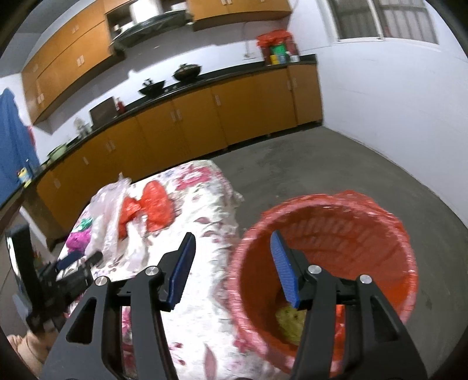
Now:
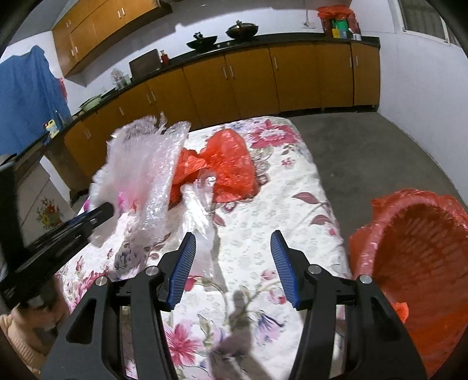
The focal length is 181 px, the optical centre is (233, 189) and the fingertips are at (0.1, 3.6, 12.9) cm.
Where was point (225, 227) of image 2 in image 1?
[152, 246]
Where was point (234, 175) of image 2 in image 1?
[157, 212]
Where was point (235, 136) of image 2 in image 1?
[157, 185]
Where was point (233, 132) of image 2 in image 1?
[156, 182]
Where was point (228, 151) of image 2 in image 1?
[153, 196]
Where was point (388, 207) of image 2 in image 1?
[267, 216]
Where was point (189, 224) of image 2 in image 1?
[131, 246]
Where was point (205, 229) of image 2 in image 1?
[139, 249]
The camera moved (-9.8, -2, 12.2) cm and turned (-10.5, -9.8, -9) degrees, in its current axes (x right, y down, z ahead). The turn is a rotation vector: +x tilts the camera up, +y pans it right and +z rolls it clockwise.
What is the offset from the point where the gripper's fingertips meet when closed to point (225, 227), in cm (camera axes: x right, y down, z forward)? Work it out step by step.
Match in image 1: (152, 246)
Lens distortion: too large to triangulate
Estimated depth ≈ 22.1 cm
Right of the camera = (x - centre x) × depth / focal length = (225 - 233) × 22.1 / 181 = -1.0 cm
Down from the camera = (y - centre y) × depth / focal length = (227 - 189) × 22.1 / 181 = 4.6 cm
Offset = (right, down, depth) - fingertips = (-1.0, 4.6, 22.1) - (0.1, 3.6, 12.9) = (-1.1, 1.0, 9.2) cm
Between the fingers? no
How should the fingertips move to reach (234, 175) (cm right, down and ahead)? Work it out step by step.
Match in image 1: (157, 212)
Lens distortion: too large to triangulate
Estimated depth ≈ 24.8 cm
Right of the camera = (x - centre x) × depth / focal length = (234 - 233) × 24.8 / 181 = 0.1 cm
Down from the camera = (y - centre y) × depth / focal length = (175 - 189) × 24.8 / 181 = -1.9 cm
Offset = (right, down, depth) - fingertips = (0.1, -1.9, 24.8) - (0.1, 3.6, 12.9) = (0.0, -5.5, 11.9) cm
Between the fingers? no
